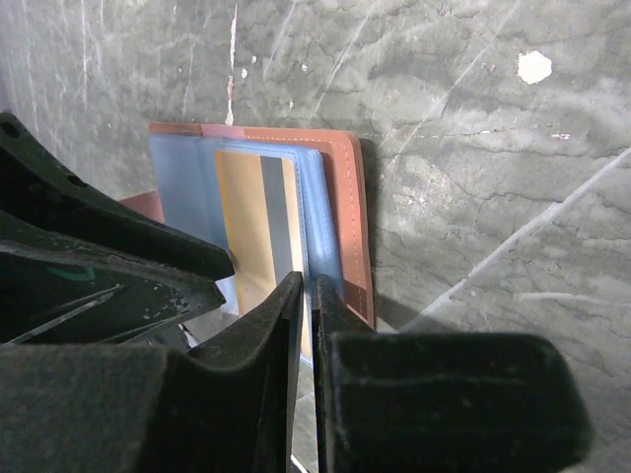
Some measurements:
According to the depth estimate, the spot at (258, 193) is 15.8 cm from the camera.
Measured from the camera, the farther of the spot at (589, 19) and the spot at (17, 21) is the spot at (17, 21).
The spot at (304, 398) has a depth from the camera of 4.9 cm.
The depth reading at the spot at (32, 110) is 43.8 cm.
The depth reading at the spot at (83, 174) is 36.7 cm.
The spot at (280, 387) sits 8.1 cm from the camera.
